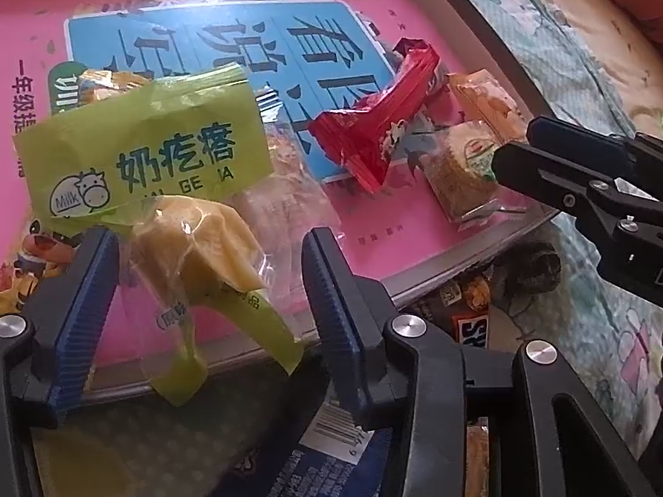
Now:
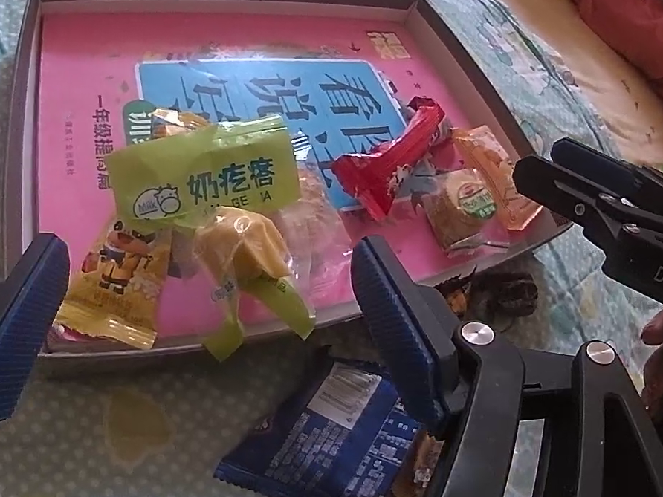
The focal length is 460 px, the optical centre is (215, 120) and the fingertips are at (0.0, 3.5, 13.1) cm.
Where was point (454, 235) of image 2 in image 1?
[464, 203]
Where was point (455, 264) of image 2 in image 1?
[463, 238]
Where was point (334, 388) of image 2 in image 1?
[330, 417]
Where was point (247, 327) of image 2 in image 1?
[210, 357]
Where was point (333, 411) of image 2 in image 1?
[331, 445]
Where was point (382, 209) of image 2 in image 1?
[375, 177]
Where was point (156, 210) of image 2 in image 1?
[78, 205]
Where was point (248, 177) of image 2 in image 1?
[199, 150]
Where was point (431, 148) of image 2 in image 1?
[427, 98]
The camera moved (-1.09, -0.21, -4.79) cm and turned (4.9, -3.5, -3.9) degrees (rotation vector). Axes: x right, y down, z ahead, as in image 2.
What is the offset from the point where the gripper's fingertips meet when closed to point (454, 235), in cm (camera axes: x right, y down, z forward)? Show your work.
Match in image 1: (464, 203)
Lens distortion: too large to triangulate
Depth by eye ≈ 21.8 cm
Right of the camera ≈ 12.9 cm
Down from the camera ≈ 6.2 cm
From the fingertips = (right, down, depth) - fingertips = (12.9, 6.2, 21.8) - (0.0, 3.5, 13.1) = (12.9, 2.7, 8.7) cm
Is that point where the fingertips would close? no
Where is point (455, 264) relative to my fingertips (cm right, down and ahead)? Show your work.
Match in image 1: (463, 238)
Lens distortion: too large to triangulate
Depth by eye ≈ 21.7 cm
Right of the camera ≈ 13.1 cm
Down from the camera ≈ 7.8 cm
From the fingertips = (right, down, depth) - fingertips = (13.1, 7.8, 21.7) - (0.0, 3.5, 13.1) = (13.1, 4.3, 8.6) cm
Is that point where the fingertips would close? no
